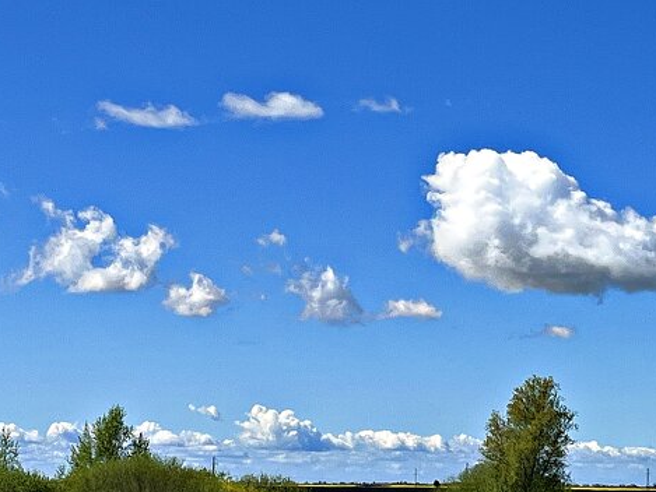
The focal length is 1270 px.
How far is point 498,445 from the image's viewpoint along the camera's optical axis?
6339cm

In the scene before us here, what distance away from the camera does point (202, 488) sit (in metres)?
64.5

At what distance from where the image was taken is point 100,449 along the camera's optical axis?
7807cm

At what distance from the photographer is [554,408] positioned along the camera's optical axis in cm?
6400

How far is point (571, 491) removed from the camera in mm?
63713

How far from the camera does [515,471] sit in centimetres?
6172

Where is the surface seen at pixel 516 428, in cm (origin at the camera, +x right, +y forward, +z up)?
(945, 6338, -915)

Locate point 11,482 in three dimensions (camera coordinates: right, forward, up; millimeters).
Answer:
(-15409, 63207, -11606)

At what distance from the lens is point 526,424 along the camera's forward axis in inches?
2495

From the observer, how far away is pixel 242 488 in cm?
7484

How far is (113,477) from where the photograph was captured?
6041 cm
